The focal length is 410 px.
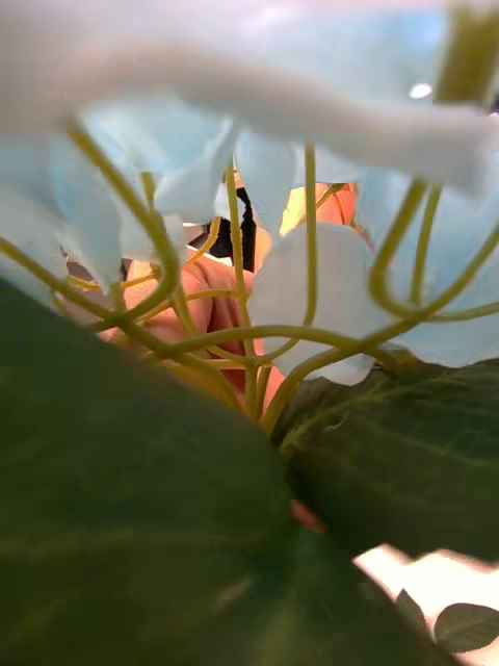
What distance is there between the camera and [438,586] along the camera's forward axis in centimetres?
43.0

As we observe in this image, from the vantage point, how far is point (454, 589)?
0.42 metres

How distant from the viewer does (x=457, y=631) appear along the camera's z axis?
384mm

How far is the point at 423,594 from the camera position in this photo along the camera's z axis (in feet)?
1.40

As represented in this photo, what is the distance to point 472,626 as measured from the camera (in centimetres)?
38.3

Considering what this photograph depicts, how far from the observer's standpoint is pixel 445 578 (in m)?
0.43

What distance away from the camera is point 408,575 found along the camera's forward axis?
0.45 m
